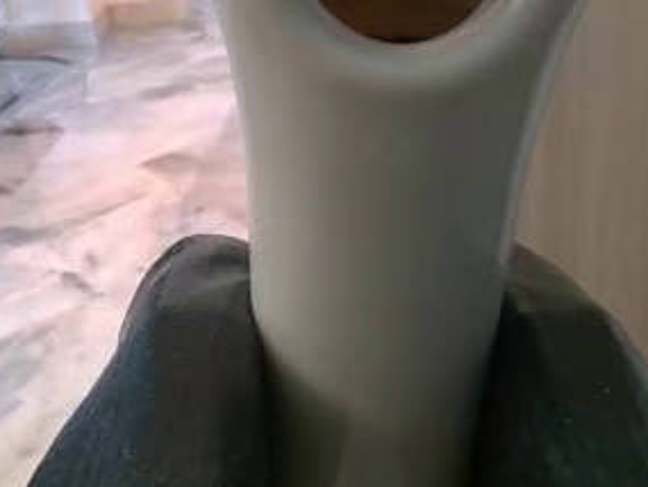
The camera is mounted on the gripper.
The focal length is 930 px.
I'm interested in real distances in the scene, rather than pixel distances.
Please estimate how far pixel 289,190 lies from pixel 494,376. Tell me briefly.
Roughly 26 mm.
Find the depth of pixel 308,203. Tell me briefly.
Around 68 mm.
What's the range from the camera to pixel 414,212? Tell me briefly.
Depth: 66 mm.
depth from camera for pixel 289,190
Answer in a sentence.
It's 69 mm away.
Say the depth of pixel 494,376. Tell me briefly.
80 mm or so.
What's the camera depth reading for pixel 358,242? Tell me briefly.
About 67 mm.
